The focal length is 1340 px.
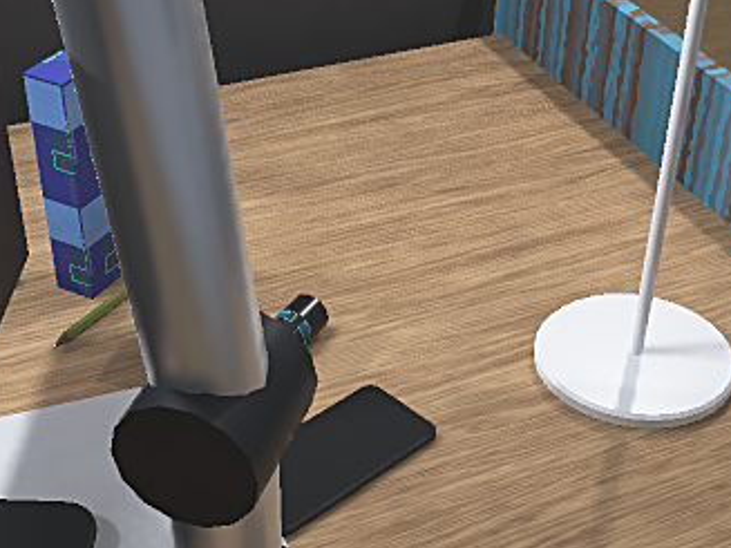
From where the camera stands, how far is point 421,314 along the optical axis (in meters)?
1.107

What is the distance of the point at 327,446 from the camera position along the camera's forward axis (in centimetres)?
96.0

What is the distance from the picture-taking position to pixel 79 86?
1.971ft

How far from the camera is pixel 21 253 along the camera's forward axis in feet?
3.259

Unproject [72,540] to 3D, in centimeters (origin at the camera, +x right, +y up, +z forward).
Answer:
(-19.3, -17.5, 88.0)

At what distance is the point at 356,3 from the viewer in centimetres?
150.1

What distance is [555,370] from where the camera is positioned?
3.371 feet

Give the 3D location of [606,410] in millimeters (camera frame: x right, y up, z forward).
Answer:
(180, -102, 992)

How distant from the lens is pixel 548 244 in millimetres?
1194

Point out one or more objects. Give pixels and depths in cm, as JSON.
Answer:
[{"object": "phone", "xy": [345, 452], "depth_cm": 95.5}, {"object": "box", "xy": [70, 182], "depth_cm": 105.3}]

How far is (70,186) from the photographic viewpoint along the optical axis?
3.465 ft
